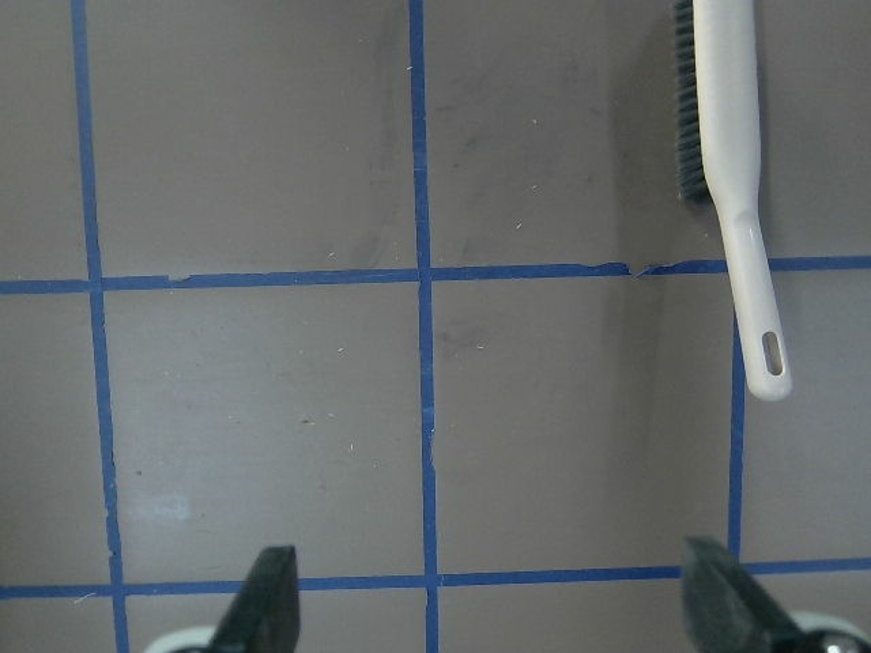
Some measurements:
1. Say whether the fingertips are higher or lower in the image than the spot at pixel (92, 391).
In the image, the fingertips appear lower than the spot at pixel (92, 391).
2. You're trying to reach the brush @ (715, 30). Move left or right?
right
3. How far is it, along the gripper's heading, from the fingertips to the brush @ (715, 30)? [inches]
The brush @ (715, 30) is 10.2 in ahead.
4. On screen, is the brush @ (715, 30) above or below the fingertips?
In the shot, the brush @ (715, 30) is above the fingertips.
